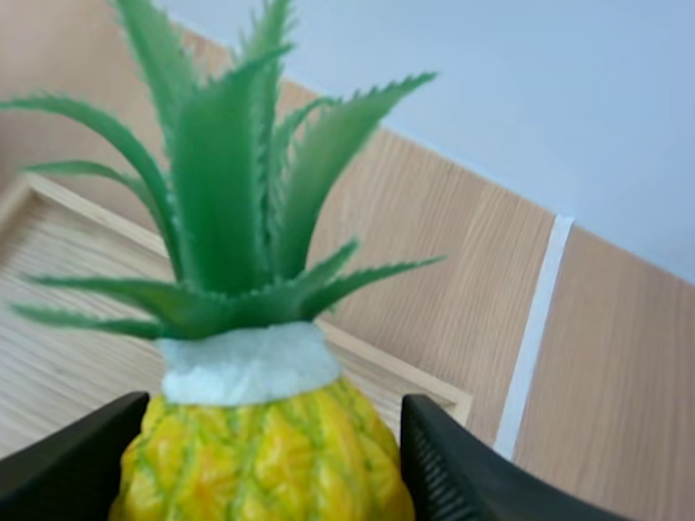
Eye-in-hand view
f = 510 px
Where in the image do you see a pineapple, and how far from the camera (in centimeters)?

x=264, y=484, 8 centimetres

